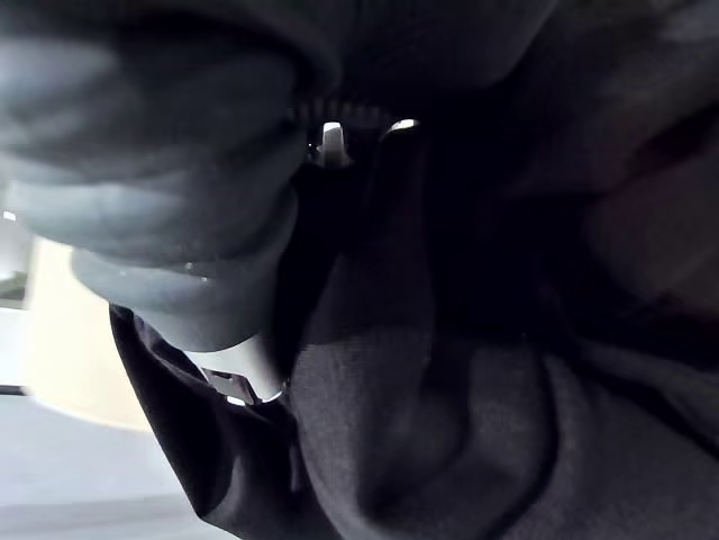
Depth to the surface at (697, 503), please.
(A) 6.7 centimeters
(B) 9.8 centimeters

(A)

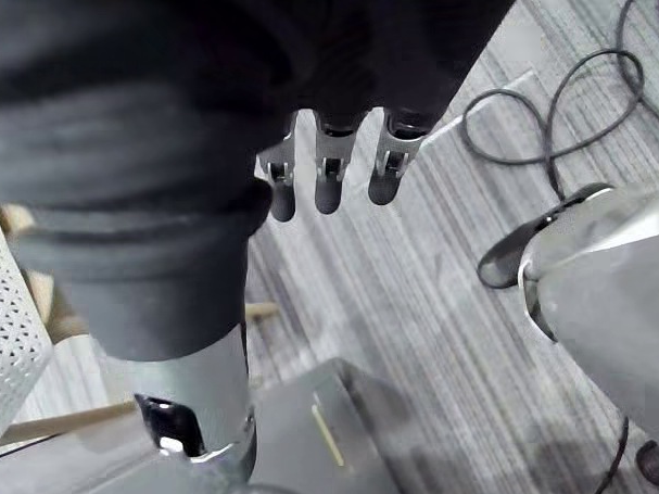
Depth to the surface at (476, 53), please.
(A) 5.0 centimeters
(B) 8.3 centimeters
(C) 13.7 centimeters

(B)

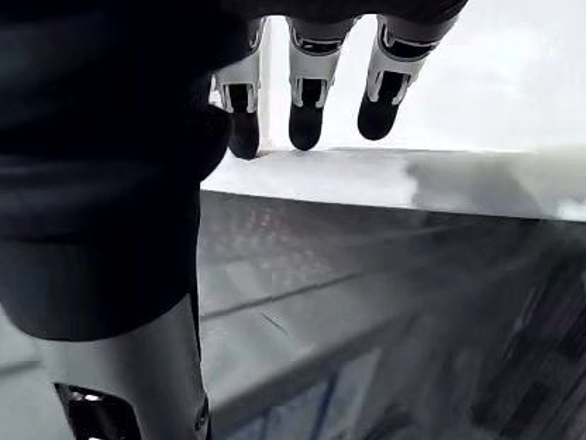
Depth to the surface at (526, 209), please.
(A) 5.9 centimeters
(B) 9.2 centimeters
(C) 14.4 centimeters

(C)

